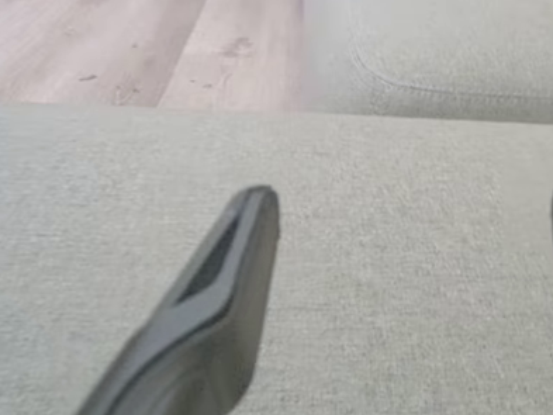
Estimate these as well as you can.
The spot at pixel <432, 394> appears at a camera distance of 222 millimetres.
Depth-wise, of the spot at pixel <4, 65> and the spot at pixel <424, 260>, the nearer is the spot at pixel <424, 260>.
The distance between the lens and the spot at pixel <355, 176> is 345 millimetres.
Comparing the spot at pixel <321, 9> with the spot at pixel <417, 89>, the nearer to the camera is the spot at pixel <417, 89>.
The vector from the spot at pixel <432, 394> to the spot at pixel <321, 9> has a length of 742 millimetres.
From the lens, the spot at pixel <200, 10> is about 1809 millimetres away.
